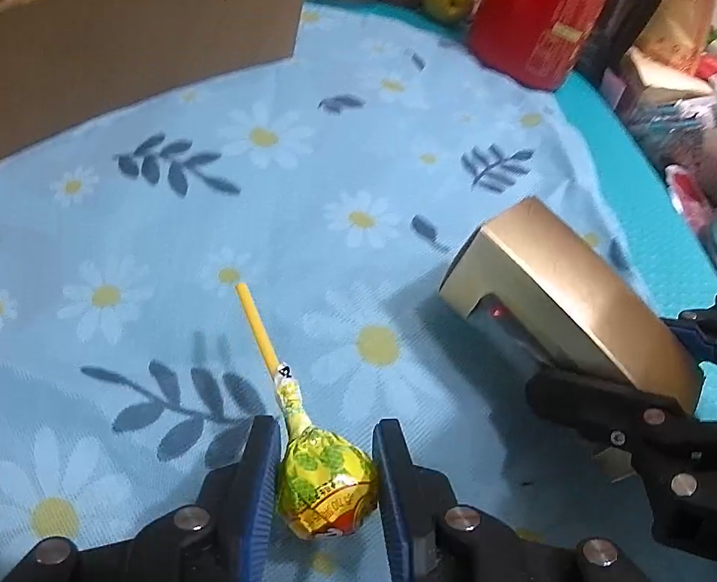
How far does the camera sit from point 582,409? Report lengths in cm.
12.7 cm
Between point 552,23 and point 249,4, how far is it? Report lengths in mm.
242 mm
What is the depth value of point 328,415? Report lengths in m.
0.150 m
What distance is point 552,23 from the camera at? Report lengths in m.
0.309 m
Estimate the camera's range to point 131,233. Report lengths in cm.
17.5 cm
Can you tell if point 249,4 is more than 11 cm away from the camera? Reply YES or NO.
YES
